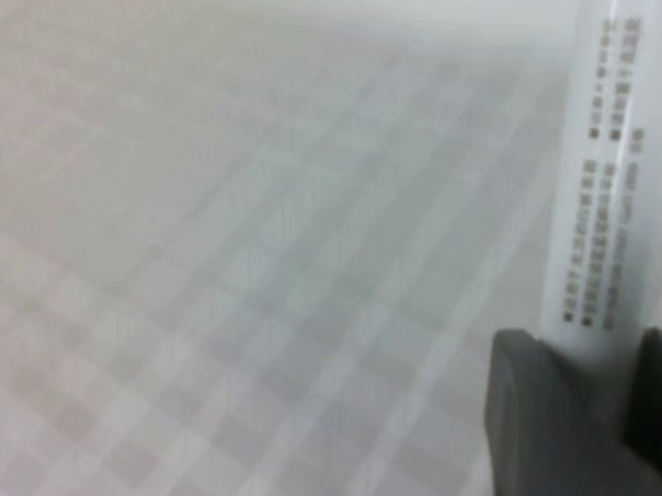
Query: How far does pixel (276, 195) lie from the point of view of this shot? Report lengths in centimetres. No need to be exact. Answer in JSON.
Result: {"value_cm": 50}
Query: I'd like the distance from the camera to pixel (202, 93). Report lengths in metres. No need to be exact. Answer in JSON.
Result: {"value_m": 0.60}
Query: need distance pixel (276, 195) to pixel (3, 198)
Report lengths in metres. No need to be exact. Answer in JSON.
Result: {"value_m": 0.23}
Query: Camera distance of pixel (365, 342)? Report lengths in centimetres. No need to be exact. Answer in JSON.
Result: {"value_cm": 40}
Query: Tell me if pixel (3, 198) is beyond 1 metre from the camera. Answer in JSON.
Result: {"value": false}
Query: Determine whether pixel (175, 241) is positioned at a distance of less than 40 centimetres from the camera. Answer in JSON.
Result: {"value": false}
